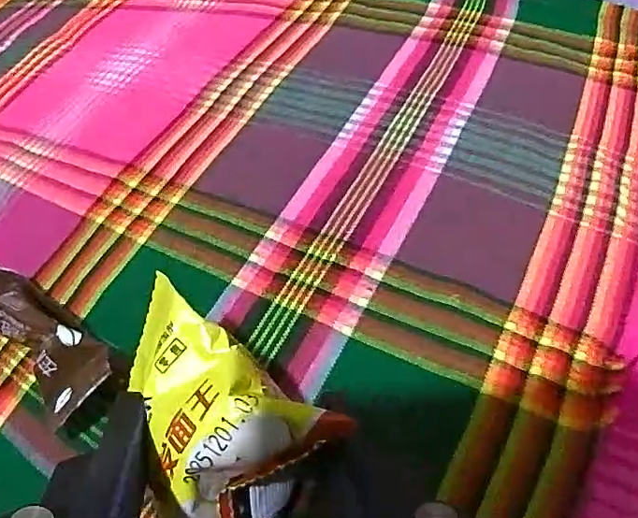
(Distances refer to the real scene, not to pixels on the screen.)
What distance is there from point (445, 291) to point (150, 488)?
9.0 cm

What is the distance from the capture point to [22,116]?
0.803 feet

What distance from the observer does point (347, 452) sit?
99mm

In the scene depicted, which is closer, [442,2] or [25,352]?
[25,352]

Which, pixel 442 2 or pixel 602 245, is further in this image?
pixel 442 2

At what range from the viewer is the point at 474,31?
0.22 m

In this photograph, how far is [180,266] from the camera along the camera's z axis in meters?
0.17

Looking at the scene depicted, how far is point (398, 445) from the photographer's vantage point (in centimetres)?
12.8

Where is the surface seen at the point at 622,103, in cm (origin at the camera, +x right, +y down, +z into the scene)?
(11.3, -5.6, 18.5)

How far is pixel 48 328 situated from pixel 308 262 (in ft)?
0.25

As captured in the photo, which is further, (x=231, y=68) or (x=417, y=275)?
(x=231, y=68)

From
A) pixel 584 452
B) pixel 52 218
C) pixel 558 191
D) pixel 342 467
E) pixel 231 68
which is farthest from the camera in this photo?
pixel 231 68

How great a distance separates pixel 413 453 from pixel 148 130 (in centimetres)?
15.9

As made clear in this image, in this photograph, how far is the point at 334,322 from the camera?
15.1cm

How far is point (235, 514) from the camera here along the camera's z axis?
10.0 centimetres

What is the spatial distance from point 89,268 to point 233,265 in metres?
0.05

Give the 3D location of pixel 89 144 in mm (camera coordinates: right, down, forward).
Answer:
(-93, -48, 219)

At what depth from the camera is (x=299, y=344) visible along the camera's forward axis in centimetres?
14.9

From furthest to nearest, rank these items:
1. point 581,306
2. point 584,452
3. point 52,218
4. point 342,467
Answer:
point 52,218
point 581,306
point 584,452
point 342,467

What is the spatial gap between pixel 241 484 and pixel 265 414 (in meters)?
0.01

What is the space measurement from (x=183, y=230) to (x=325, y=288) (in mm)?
53

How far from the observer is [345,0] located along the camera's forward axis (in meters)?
0.26

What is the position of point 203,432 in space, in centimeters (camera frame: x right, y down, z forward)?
(-2.0, 3.2, 10.0)
